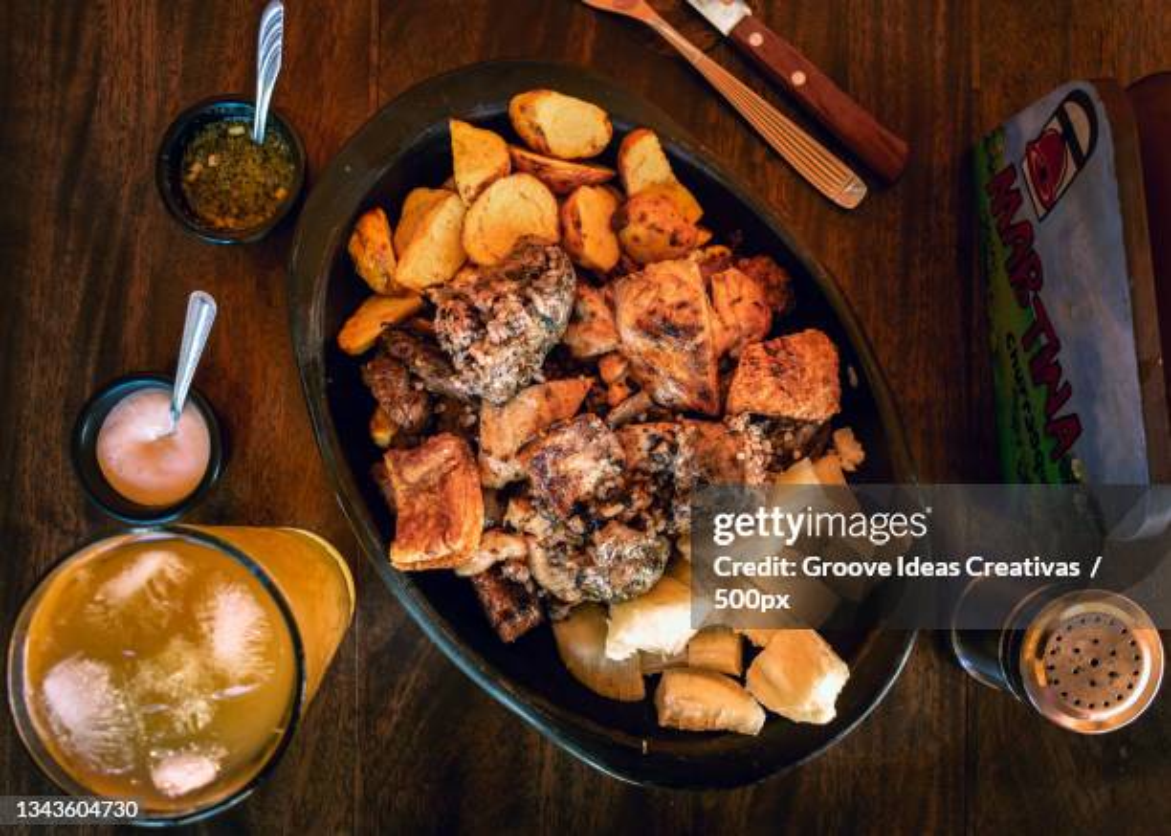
Estimate depth: the perforated shaker lid. (Unit: inches)
Its depth is about 28.7 inches.
For my lab report, what is the width of the grilled meat piece @ 506,320, in inches?
Maybe 2.1 inches.
Looking at the picture, what's the actual width of the oval black serving platter, in inches?
My estimate is 9.7 inches.
Hey, how wide's the perforated shaker lid, in inches?
Roughly 2.6 inches.
Can u tell how long the oval black serving platter is
(Unit: inches)
Estimated 13.9 inches.
I need the length of the grilled meat piece @ 506,320. (Unit: inches)
About 3.0 inches.
